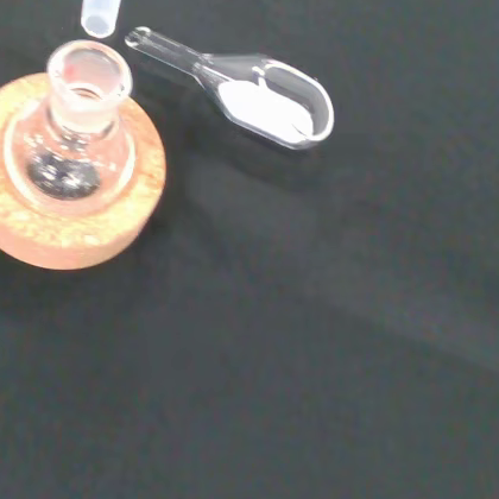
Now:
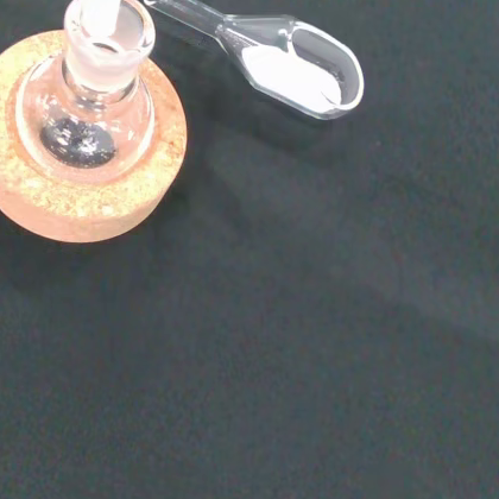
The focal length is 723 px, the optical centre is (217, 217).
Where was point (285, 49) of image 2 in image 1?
[259, 84]
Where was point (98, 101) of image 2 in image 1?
[81, 140]
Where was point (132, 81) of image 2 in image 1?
[112, 122]
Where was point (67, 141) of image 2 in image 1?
[52, 176]
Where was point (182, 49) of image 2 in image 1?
[163, 84]
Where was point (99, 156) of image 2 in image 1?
[83, 188]
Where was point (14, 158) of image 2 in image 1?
[3, 193]
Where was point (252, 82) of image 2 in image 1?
[228, 115]
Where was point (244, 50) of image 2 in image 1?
[220, 86]
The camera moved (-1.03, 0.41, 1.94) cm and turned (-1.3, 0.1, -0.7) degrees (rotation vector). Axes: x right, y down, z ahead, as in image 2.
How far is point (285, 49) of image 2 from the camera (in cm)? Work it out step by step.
In image 1: (259, 84)
Lens distortion: small
Corrected for the turn = (259, 84) rotated by (1.3, -0.1, 0.7) degrees = (260, 68)
Shift in x = 260 - 285 = -25 px
Pixels from centre = 260 - 217 = 43 px
Depth = (focal length * move right - pixels from centre * move ahead) / shift = (723 * (-1.03) - 43 * 1.94) / (-25) = (-744.69 - 83.42) / (-25) = -828.11 / (-25) = 33.1 cm
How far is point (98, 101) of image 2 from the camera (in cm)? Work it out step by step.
In image 1: (81, 140)
Lens distortion: small
Corrected for the turn = (81, 140) rotated by (1.3, -0.1, 0.7) degrees = (80, 122)
Shift in y = 122 - 101 = 21 px
Pixels from centre = 122 - 217 = -95 px
Depth = (focal length * move down - pixels from centre * move ahead) / shift = (723 * 0.41 - (-95) * 1.94) / 21 = (296.43 - (-184.3)) / 21 = 480.73 / 21 = 22.9 cm
